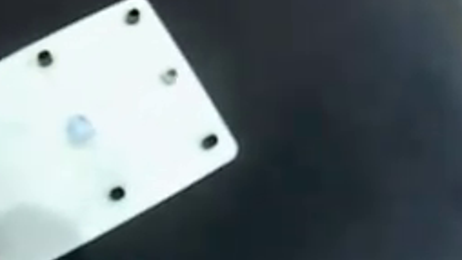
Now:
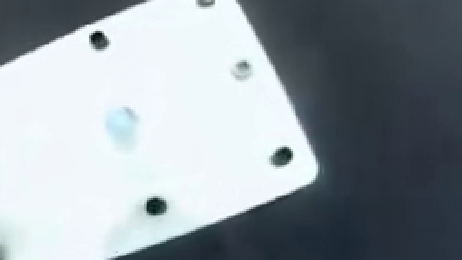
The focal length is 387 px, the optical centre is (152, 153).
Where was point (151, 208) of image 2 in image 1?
[114, 195]
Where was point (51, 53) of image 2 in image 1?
[3, 74]
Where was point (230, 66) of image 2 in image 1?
[159, 74]
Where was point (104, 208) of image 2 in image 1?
[75, 201]
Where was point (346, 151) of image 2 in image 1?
[260, 134]
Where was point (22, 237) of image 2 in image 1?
[4, 239]
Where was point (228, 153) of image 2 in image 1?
[167, 144]
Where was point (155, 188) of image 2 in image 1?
[115, 179]
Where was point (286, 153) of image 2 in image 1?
[212, 139]
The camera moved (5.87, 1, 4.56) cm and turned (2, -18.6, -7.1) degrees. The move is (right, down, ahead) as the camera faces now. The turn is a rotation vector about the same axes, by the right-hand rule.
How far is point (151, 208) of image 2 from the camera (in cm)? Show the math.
Match in image 1: (114, 195)
Lens distortion: small
Without the rotation = (114, 195) rotated by (-2, 18.6, 7.1) degrees = (235, 213)
Parallax in x = 235 - 151 = 84 px
Pixels from centre = 235 - 152 = 83 px
Depth = (focal length * move right - pixels from centre * move ahead) / parallax = (387 * 5.87 - 83 * 4.56) / 84 = (2271.69 - 378.48) / 84 = 1893.21 / 84 = 22.5 cm
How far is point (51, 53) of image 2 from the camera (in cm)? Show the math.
Match in image 1: (3, 74)
Lens distortion: too large to triangulate
Depth by eye ~ 26.9 cm
